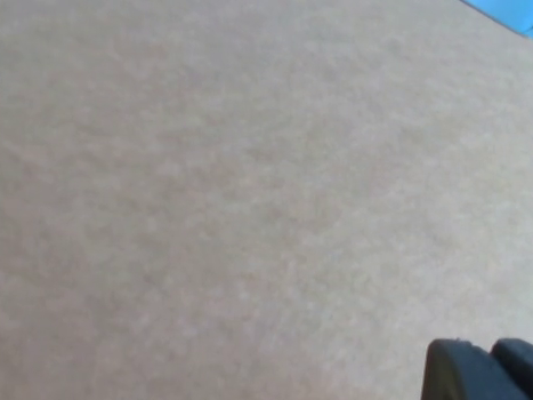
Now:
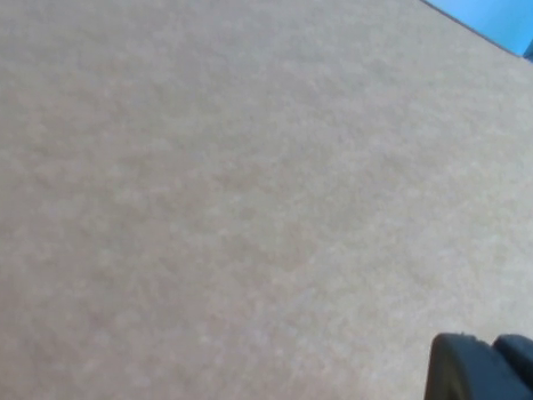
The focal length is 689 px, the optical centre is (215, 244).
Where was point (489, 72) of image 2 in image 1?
[498, 51]
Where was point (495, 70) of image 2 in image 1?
[505, 49]
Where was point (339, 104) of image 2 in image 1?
[357, 82]
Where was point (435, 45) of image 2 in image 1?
[447, 26]
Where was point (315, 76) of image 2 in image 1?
[335, 55]
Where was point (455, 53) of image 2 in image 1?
[467, 33]
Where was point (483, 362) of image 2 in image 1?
on the gripper
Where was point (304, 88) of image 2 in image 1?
[324, 67]
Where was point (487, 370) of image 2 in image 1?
on the gripper
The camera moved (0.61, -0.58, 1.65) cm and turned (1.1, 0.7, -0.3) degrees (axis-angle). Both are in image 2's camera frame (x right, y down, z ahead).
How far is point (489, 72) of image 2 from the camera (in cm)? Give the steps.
In image 1: (498, 51)
Lens distortion: small
Corrected for the turn = (498, 51) rotated by (-1.1, -0.7, 0.3) degrees = (488, 68)
Parallax in y = 68 - 72 = -4 px, too small to triangulate
Depth by eye: about 26.7 cm
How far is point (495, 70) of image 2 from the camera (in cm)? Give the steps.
In image 1: (505, 49)
Lens distortion: small
Corrected for the turn = (505, 49) rotated by (-1.1, -0.7, 0.3) degrees = (495, 66)
Parallax in y = 66 - 70 = -4 px, too small to triangulate
Depth by eye: about 27.1 cm
